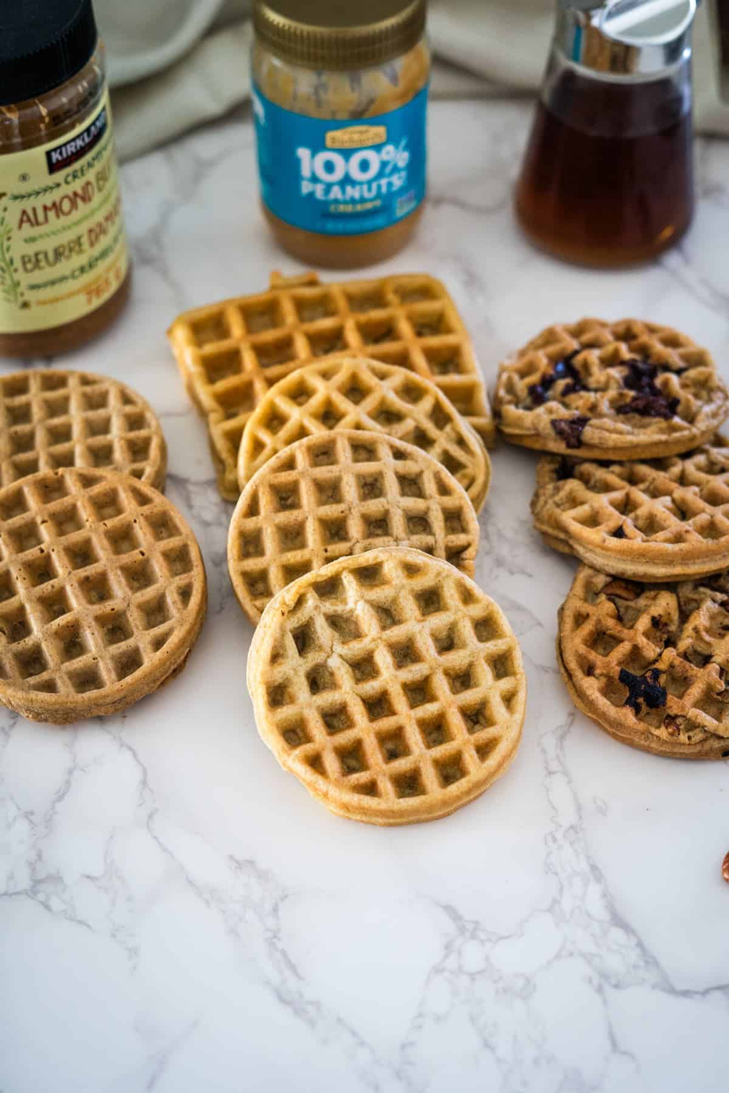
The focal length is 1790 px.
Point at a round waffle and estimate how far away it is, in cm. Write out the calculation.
Position in the image: (388, 687)
Endpoints: (274, 597), (500, 774)
Size in the image = √((500 - 274)² + (774 - 597)²) = 287 px
Physical size ≈ 10.5 cm
Distance = focal length · physical size / size in the image = 1790 · 10.5 / 287 = 65.5 cm
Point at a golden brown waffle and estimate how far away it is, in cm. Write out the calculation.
Position in the image: (313, 333)
Endpoints: (177, 363), (463, 330)
Size in the image = √((463 - 177)² + (363 - 330)²) = 288 px
Physical size ≈ 12.3 cm
Distance = focal length · physical size / size in the image = 1790 · 12.3 / 288 = 76.4 cm
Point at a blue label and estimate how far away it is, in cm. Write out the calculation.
Position in the image: (341, 166)
Endpoints: (258, 164), (424, 169)
Size in the image = √((424 - 258)² + (169 - 164)²) = 166 px
Physical size ≈ 7.1 cm
Distance = focal length · physical size / size in the image = 1790 · 7.1 / 166 = 76.6 cm
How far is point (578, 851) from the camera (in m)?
0.652
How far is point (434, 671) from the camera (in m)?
0.661
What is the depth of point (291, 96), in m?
0.746
